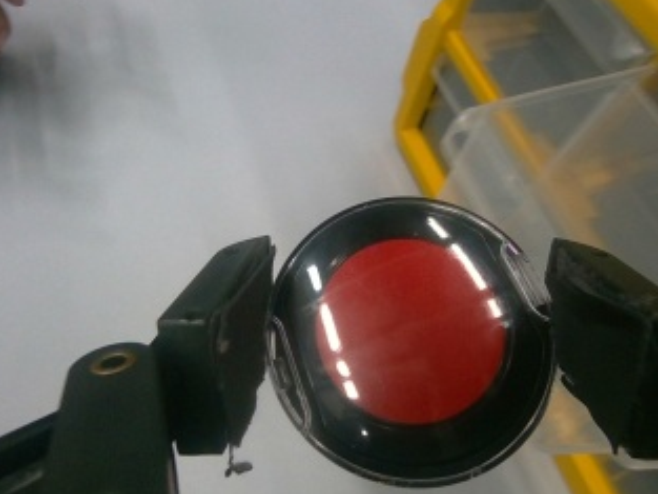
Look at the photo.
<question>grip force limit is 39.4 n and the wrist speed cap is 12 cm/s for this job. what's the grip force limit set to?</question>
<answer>the grip force limit is 39.4 n.</answer>
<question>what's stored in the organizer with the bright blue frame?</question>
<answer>the frame is actually yellow, not blue, and what's inside is too blurry to make out.</answer>
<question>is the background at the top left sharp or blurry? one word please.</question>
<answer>blurry</answer>
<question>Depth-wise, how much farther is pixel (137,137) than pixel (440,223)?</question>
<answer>278 millimetres.</answer>
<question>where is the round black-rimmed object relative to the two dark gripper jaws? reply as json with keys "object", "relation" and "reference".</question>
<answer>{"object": "round black-rimmed object", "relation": "between", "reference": "two dark gripper jaws"}</answer>
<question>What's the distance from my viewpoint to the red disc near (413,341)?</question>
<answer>80 millimetres.</answer>
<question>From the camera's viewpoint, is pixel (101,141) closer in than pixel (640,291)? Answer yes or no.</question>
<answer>No.</answer>
